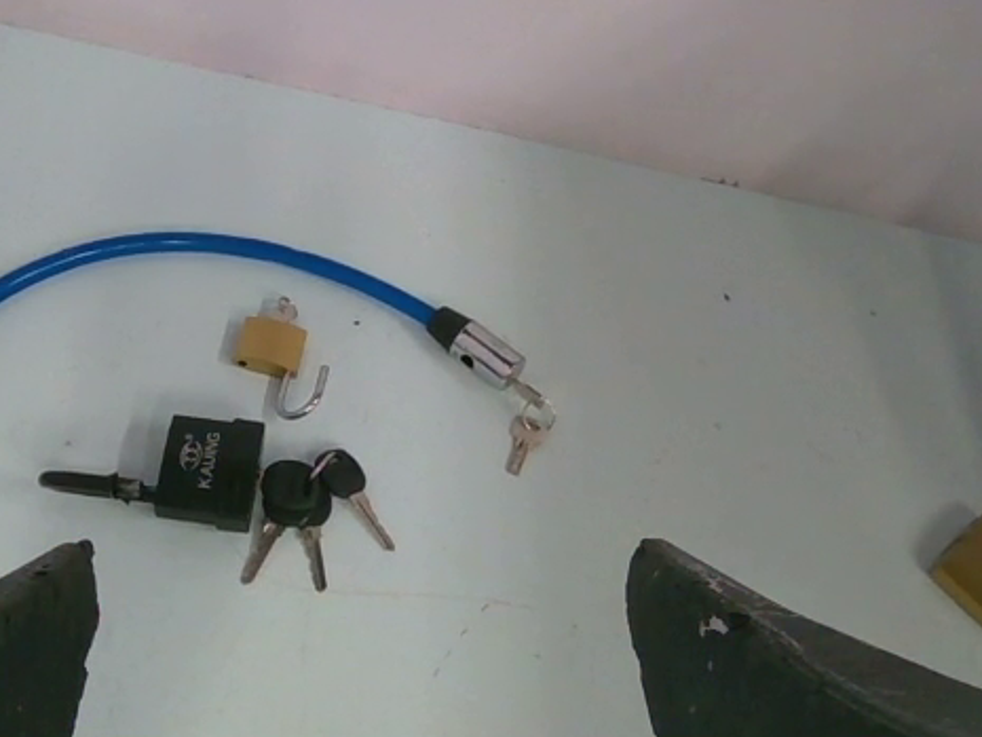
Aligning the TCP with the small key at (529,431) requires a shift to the right.
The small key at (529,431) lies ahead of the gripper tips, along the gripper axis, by 269 mm.
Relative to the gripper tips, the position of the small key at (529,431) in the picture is higher.
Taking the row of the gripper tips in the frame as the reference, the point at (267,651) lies below it.
